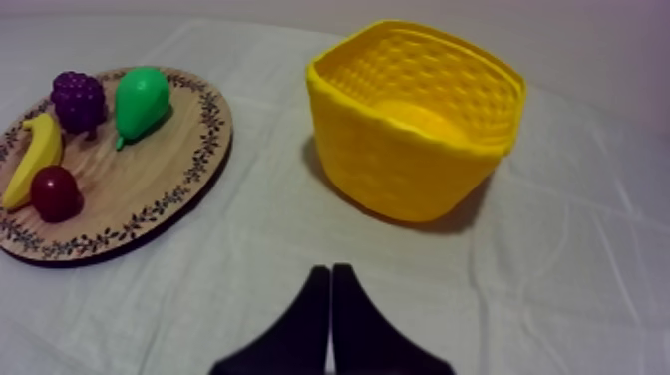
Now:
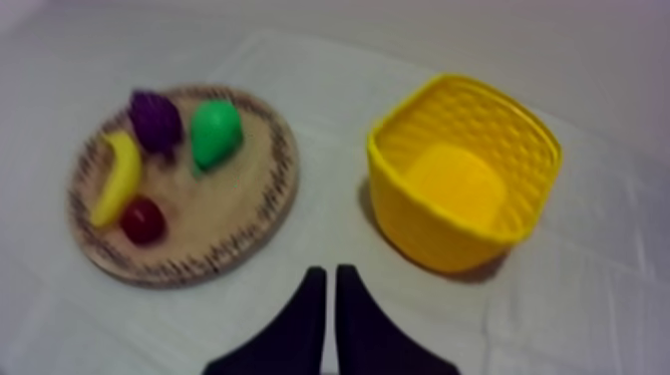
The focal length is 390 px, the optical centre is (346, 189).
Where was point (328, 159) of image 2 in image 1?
[265, 122]
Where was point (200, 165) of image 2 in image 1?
[123, 135]
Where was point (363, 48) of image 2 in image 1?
[298, 29]
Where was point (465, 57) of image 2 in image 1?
hidden
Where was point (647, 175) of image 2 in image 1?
[611, 128]
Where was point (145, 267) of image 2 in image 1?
[54, 244]
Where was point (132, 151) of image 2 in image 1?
[50, 126]
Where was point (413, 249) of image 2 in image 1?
[373, 196]
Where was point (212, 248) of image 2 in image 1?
[133, 217]
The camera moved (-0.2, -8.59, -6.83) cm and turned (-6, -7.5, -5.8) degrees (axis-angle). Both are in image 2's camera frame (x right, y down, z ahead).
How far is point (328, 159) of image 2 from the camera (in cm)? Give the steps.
In image 1: (265, 122)
Lens distortion: small
Without the rotation = (265, 122) rotated by (6, 7.5, 5.8) degrees = (325, 75)
Shift in y = 75 − 159 = -84 px
Pixels from centre = 75 − 189 = -114 px
Depth = (focal length × move down − pixels from centre × move ahead) / shift = (390 × (-8.59) − (-114) × (-6.83)) / (-84) = (-3350.1 − 778.62) / (-84) = -4128.72 / (-84) = 49.2 cm
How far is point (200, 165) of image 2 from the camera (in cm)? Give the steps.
In image 1: (123, 135)
Lens distortion: too large to triangulate
Depth ≈ 43.5 cm
